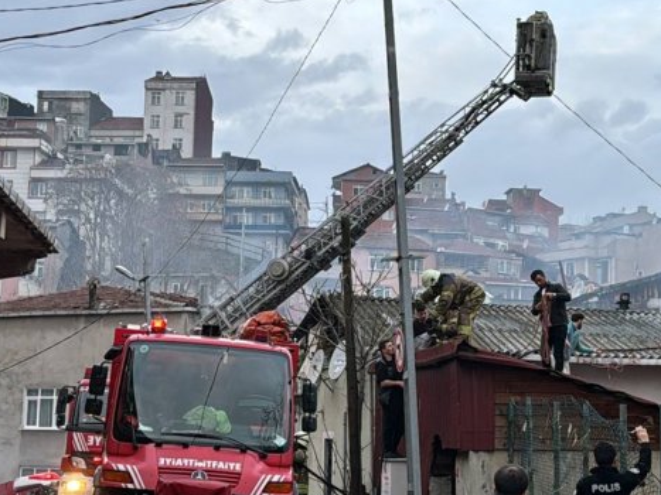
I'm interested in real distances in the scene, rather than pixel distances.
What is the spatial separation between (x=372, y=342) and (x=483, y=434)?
920 centimetres

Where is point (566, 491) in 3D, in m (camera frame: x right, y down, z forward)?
(2.67, 2.76, 14.97)

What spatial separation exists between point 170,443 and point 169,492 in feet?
2.43

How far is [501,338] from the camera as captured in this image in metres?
26.3

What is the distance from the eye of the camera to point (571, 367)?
990 inches

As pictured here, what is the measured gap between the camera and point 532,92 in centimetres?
3754

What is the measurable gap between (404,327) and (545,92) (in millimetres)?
23245

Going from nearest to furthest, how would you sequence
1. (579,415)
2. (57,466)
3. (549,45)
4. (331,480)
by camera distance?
(579,415) → (331,480) → (549,45) → (57,466)

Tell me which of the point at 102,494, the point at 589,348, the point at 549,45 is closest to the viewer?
the point at 102,494

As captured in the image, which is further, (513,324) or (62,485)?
(513,324)

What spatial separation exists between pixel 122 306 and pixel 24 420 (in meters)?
5.45

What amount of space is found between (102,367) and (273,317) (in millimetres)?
3189

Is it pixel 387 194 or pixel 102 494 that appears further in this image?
pixel 387 194

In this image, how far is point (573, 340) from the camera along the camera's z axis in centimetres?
2269

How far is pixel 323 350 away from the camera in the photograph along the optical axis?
3202 centimetres

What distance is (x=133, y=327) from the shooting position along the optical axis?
1505 cm

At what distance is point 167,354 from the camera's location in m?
13.3

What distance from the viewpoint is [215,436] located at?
12928 mm

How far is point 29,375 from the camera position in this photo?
160ft

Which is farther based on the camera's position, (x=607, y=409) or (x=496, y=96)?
(x=496, y=96)

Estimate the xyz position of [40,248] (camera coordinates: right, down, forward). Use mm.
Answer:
(-3988, 9, 18406)

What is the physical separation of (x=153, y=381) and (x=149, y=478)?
3.56 feet

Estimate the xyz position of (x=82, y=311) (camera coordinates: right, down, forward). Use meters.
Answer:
(-8.90, 2.31, 48.09)
